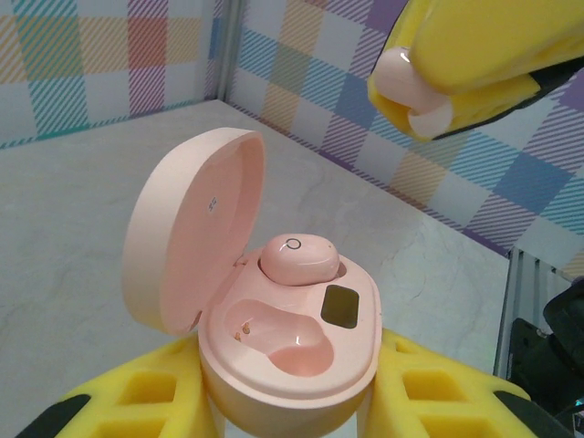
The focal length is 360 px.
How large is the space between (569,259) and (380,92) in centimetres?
73.6

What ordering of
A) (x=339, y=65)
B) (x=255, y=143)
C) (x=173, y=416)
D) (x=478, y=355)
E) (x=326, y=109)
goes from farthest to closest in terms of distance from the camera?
1. (x=326, y=109)
2. (x=339, y=65)
3. (x=478, y=355)
4. (x=255, y=143)
5. (x=173, y=416)

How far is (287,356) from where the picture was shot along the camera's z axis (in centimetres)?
7.5

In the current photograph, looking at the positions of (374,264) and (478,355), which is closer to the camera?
(478,355)

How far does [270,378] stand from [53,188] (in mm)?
524

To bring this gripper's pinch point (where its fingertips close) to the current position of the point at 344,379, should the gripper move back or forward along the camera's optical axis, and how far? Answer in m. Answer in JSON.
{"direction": "back", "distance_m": 0.027}

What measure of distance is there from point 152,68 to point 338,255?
28.83 inches

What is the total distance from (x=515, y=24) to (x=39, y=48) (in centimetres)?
63.6

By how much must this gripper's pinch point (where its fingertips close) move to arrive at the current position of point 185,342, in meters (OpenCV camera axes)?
(-0.025, -0.006, -0.009)

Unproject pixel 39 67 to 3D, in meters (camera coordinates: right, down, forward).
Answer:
(-0.369, -0.227, 0.529)

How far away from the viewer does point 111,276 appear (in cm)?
39.7

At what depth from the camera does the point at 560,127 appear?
0.575m

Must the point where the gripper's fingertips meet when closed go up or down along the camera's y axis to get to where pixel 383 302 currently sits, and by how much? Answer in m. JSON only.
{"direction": "down", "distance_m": 0.074}

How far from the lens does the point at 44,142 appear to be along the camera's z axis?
1.809 ft

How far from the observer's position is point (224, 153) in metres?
0.075

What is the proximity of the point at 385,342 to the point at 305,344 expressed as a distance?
2.0cm

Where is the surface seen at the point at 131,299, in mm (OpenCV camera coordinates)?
(-27, 14, 62)

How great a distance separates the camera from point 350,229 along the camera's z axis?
586 millimetres

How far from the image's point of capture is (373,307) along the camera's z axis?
8.7 centimetres

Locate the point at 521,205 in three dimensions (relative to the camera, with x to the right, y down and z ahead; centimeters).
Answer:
(43.0, -2.7, 65.0)

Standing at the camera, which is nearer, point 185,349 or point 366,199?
point 185,349

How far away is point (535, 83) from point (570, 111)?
582 millimetres

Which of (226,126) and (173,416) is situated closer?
(173,416)

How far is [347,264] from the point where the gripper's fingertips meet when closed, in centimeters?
3.0

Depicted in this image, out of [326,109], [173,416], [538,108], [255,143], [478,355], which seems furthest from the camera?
[326,109]

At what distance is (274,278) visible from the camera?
0.091m

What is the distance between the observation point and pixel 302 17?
72.9 centimetres
